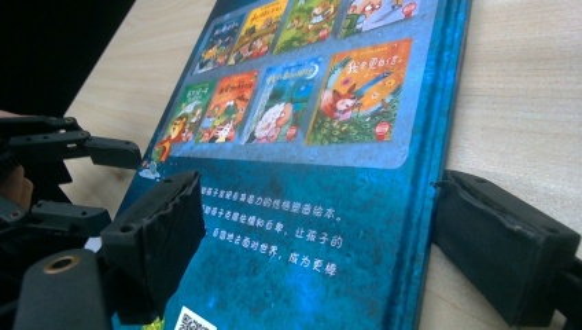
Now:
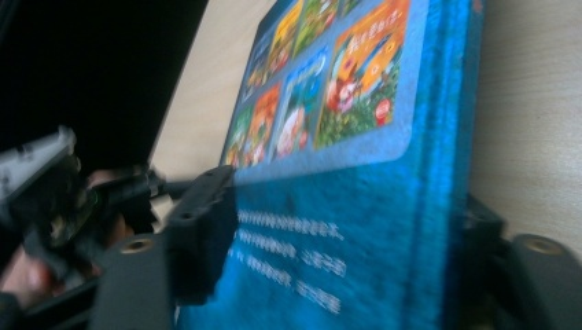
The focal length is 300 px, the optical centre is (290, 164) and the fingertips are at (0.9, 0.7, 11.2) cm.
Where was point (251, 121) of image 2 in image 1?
[213, 97]
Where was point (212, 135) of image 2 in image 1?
[150, 95]
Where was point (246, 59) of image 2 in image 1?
[200, 27]
